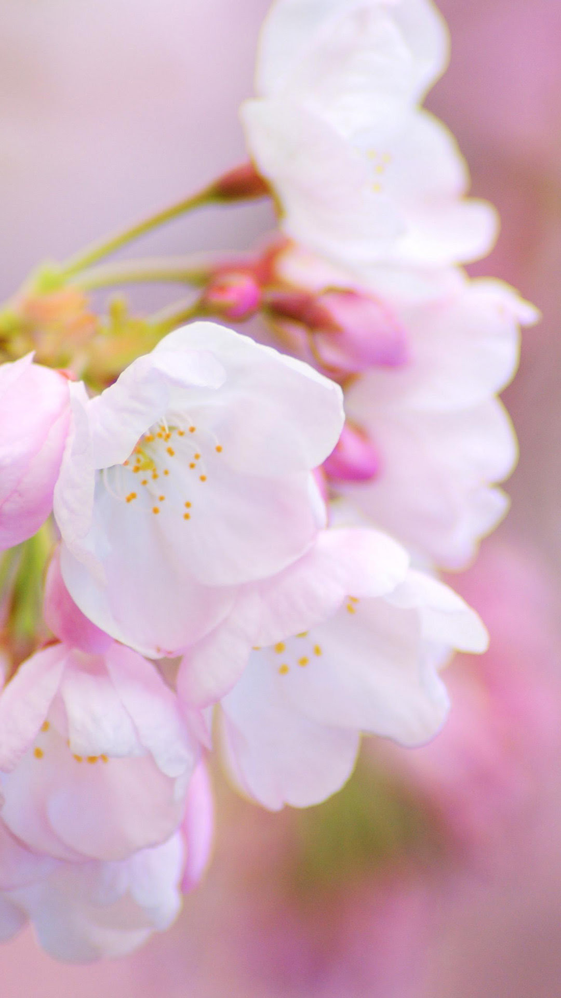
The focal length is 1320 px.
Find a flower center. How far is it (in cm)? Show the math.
Position in the image: (165, 469)
Edges: (122, 502), (213, 434)
Apparent span = √((213 - 122)² + (502 - 434)²) = 114 px
Real span ≈ 1.0 cm
Distance = focal length · real span / apparent span = 1320 · 1.0 / 114 = 11.6 cm
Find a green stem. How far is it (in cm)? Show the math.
Position in the image: (136, 232)
Edges: (60, 274), (214, 189)
Apparent span = √((214 - 60)² + (274 - 189)²) = 176 px
Real span ≈ 1.8 cm
Distance = focal length · real span / apparent span = 1320 · 1.8 / 176 = 13.5 cm
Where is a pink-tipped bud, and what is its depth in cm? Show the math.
Position in the image: (346, 328)
Edges: (274, 298), (406, 354)
Apparent span = √((406 - 274)² + (354 - 298)²) = 143 px
Real span ≈ 1.4 cm
Distance = focal length · real span / apparent span = 1320 · 1.4 / 143 = 12.9 cm
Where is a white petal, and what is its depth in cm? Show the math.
Position in the image: (265, 402)
Edges: (181, 328), (324, 458)
Apparent span = √((324 - 181)² + (458 - 328)²) = 193 px
Real span ≈ 1.6 cm
Distance = focal length · real span / apparent span = 1320 · 1.6 / 193 = 10.9 cm
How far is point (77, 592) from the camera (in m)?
0.102
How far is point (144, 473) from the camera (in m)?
0.119
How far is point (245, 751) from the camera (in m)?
0.111
